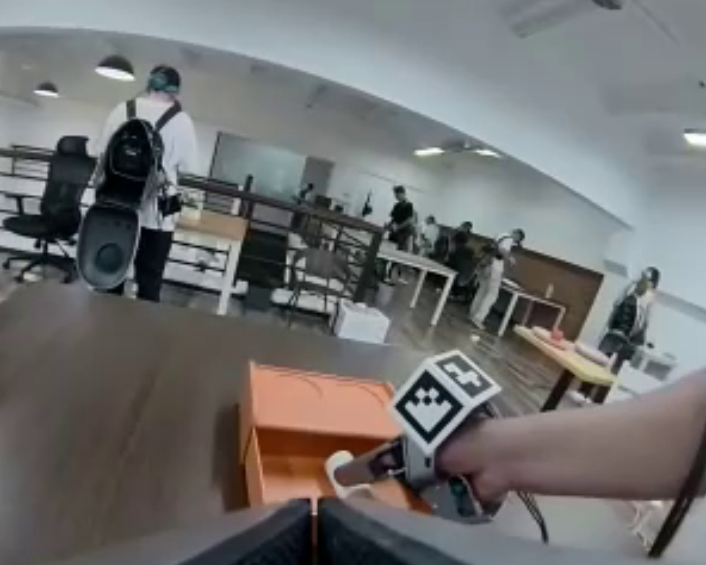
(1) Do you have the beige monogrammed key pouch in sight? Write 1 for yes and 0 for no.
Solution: 0
(2) Where in the image can you see any box?
Solution: [306, 425]
